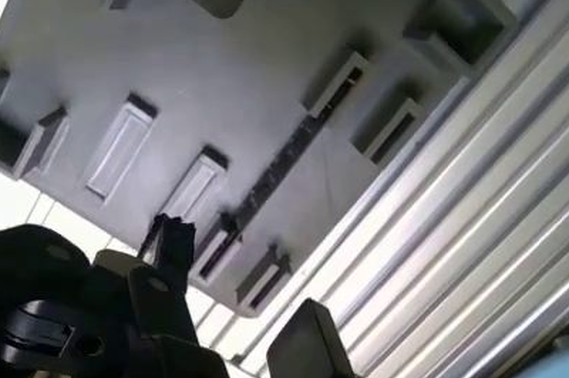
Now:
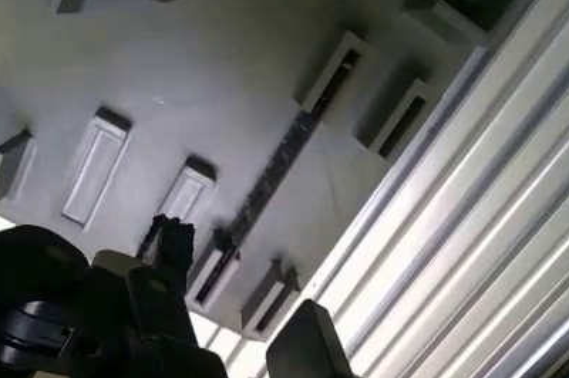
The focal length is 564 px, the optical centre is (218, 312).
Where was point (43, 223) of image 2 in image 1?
[67, 196]
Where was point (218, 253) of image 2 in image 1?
[223, 234]
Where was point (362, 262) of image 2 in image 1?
[347, 254]
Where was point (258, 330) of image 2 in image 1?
[251, 306]
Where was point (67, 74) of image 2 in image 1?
[105, 62]
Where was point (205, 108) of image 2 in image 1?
[224, 105]
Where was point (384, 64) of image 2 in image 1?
[383, 82]
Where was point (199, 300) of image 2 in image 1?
[202, 274]
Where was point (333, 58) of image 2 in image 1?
[340, 73]
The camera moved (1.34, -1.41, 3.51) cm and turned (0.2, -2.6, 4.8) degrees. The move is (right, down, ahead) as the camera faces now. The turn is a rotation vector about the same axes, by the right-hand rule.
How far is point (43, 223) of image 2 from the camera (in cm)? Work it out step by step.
Same point in image 1: (67, 196)
Lens distortion: small
With the camera's turn undone = (67, 196) rotated by (-0.2, 2.6, -4.8) degrees = (85, 211)
Disparity in x = 85 - 43 = 42 px
Pixels from centre = 85 - 218 = -133 px
Depth = (focal length * move right - pixels from centre * move ahead) / disparity = (564 * 1.34 - (-133) * 3.51) / 42 = (755.76 - (-466.83)) / 42 = 1222.59 / 42 = 29.1 cm
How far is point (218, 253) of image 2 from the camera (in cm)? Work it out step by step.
Same point in image 1: (223, 234)
Lens distortion: small
With the camera's turn undone = (223, 234) rotated by (-0.2, 2.6, -4.8) degrees = (242, 235)
Disparity in x = 242 - 218 = 24 px
Pixels from centre = 242 - 218 = 24 px
Depth = (focal length * move right - pixels from centre * move ahead) / disparity = (564 * 1.34 - 24 * 3.51) / 24 = (755.76 - 84.24) / 24 = 671.52 / 24 = 28.0 cm
